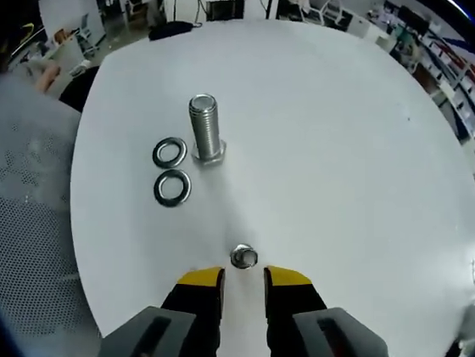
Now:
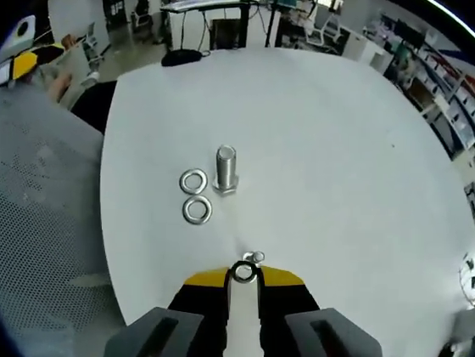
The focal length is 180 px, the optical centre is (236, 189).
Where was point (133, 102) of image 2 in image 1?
[116, 76]
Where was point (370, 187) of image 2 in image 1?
[386, 163]
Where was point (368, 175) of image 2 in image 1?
[383, 150]
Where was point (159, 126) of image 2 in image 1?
[139, 95]
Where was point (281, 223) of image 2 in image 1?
[281, 204]
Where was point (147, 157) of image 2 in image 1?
[122, 130]
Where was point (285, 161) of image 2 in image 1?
[286, 127]
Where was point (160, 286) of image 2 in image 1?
[130, 282]
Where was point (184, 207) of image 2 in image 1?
[157, 184]
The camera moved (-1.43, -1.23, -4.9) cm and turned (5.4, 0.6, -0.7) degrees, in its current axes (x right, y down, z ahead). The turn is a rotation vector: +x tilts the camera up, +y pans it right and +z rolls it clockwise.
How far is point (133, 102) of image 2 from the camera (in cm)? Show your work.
Same point in image 1: (116, 76)
Lens distortion: too large to triangulate
Depth: about 30.1 cm
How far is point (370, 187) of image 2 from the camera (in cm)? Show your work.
Same point in image 1: (386, 163)
Lens distortion: too large to triangulate
Depth: about 24.0 cm
